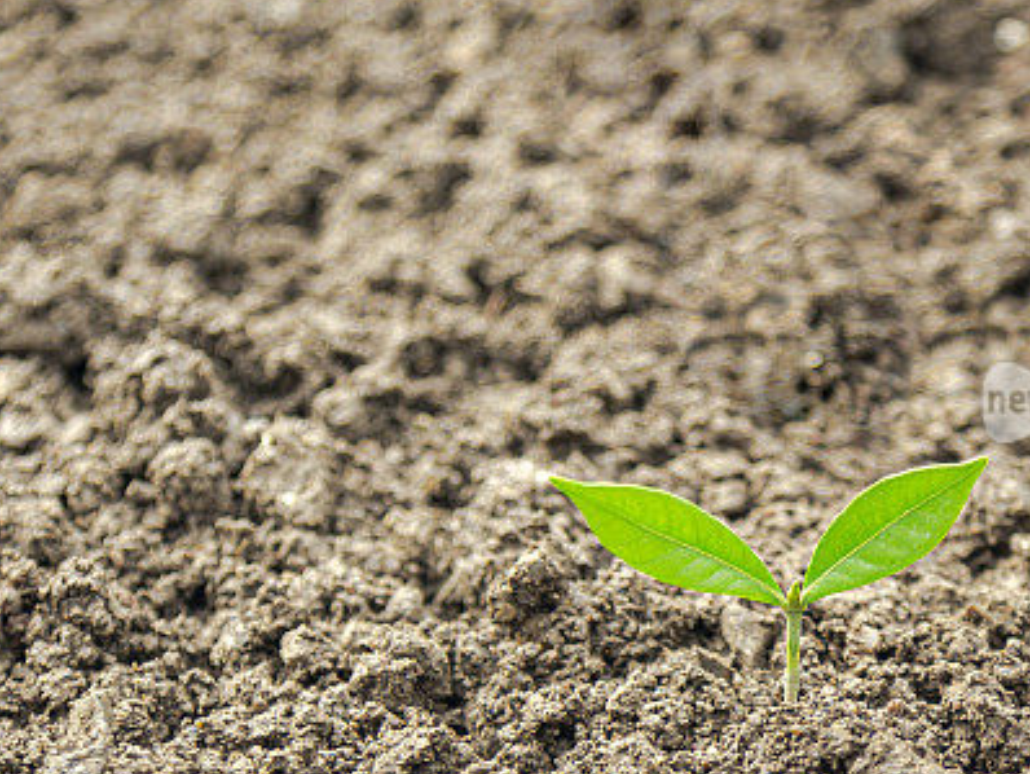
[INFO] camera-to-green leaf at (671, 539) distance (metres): 0.283
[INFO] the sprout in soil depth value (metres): 0.284
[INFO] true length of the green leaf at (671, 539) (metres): 0.042
